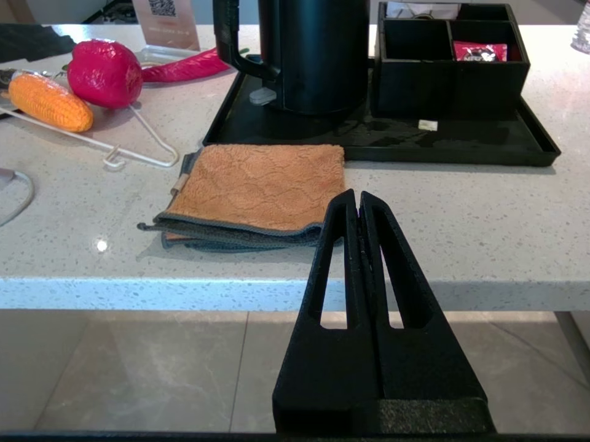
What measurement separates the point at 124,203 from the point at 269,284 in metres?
0.165

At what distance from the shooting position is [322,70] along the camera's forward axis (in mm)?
443

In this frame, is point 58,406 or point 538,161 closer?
point 538,161

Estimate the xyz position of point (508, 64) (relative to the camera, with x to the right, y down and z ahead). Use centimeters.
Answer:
(23.7, -17.3, 43.0)

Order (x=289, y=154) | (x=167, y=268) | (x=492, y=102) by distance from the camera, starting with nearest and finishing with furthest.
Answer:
(x=167, y=268)
(x=289, y=154)
(x=492, y=102)

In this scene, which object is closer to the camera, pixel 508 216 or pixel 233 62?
pixel 508 216

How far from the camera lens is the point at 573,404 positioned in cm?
105.0

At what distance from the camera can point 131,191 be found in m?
0.380

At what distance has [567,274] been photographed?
28.6 centimetres

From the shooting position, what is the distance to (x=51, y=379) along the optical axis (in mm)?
1166

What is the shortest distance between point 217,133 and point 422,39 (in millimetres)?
283

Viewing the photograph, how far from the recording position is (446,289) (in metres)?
0.291

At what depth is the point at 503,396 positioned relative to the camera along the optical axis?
1083 mm

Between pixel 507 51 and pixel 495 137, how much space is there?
0.413 ft

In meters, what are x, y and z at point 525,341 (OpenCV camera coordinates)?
(0.715, 0.375, 1.191)

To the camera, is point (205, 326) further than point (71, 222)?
Yes

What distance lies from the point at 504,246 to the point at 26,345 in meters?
1.195

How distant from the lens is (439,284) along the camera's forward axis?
0.288 m

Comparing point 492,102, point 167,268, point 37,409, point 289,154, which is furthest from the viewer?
point 37,409

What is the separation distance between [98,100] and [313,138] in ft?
0.800

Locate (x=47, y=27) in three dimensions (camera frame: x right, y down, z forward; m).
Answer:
(-0.450, -0.355, 0.773)

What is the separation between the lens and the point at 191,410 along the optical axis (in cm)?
110.6

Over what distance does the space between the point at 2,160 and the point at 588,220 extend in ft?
1.842
